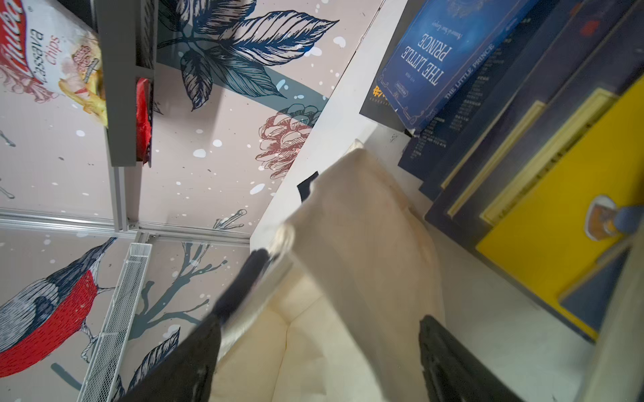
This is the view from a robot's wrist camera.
side-to-side offset of the dark book at (582, 34) from fingertips
Report lengths in meters.
right: 0.157
how much further forward from the gripper tips to the dark book at (582, 34)
Report lengths in meters. Just the number.
0.101
